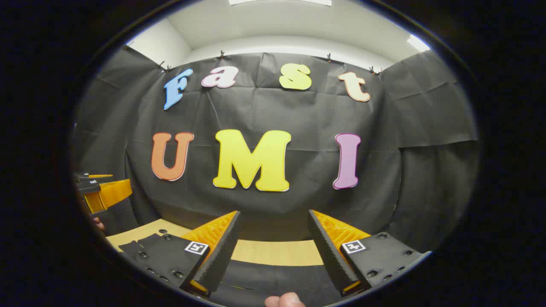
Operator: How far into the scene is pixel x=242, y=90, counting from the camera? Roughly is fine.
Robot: 0.68 m
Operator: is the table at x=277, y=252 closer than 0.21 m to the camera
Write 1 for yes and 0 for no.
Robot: 0
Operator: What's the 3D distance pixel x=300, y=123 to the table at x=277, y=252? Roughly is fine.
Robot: 0.73 m
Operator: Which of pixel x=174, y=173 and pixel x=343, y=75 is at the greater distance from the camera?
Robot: pixel x=343, y=75
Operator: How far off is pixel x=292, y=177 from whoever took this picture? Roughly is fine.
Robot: 0.61 m
